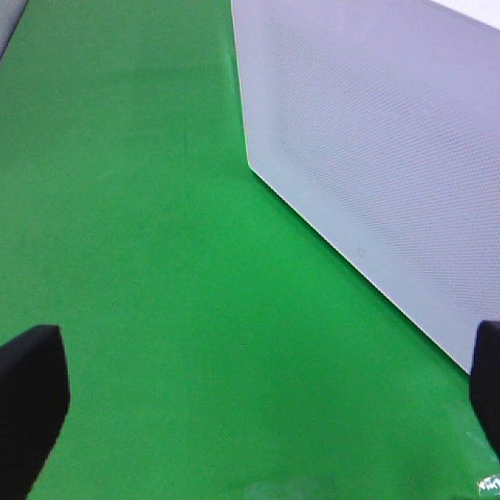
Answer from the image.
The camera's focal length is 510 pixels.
<question>How far must you still advance to be level with the white microwave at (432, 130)?
Options: 0.035 m | 0.016 m | 0.077 m | 0.167 m</question>
<answer>0.167 m</answer>
<question>What's the horizontal offset of the white microwave from the tool tip in this view?
Options: right: 0.087 m | left: 0.087 m</question>
<answer>right: 0.087 m</answer>
